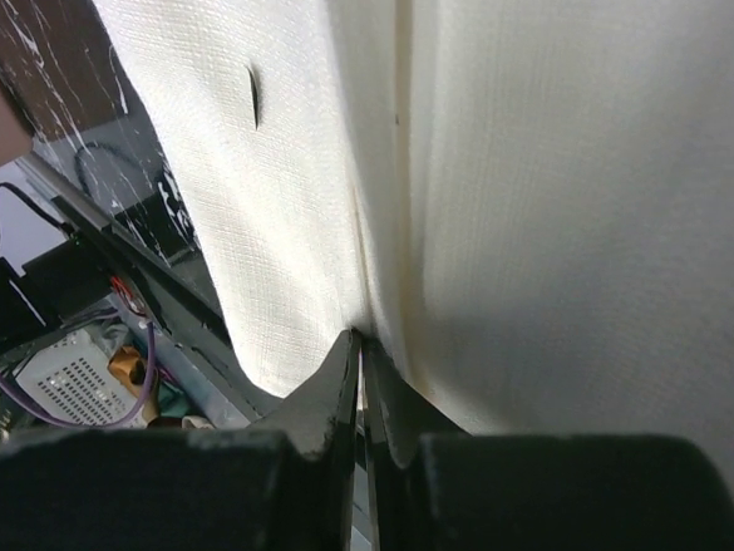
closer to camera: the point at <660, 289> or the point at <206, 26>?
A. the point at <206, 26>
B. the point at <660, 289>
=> B
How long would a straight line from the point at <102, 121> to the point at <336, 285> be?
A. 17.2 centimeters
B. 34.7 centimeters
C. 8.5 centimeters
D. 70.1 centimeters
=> A
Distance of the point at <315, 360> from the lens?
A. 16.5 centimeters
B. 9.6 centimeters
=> A
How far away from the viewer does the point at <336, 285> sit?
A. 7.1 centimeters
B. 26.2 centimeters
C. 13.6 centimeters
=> C
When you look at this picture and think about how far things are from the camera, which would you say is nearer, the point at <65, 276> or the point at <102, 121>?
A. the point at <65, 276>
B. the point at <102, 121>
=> B
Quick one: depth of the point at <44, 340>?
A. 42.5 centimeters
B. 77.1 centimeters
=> A
